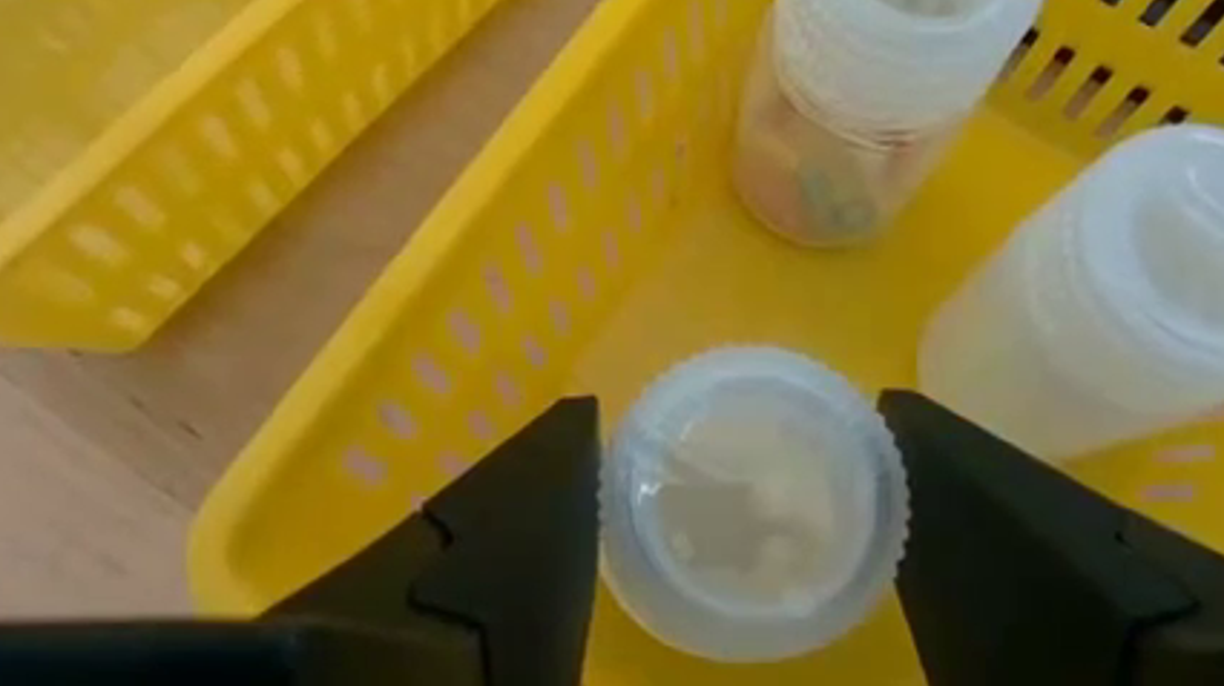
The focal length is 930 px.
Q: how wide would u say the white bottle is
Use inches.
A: 1.2 in
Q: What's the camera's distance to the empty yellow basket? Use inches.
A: 6.9 in
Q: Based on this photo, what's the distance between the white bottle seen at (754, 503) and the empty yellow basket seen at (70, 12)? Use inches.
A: 6.5 in
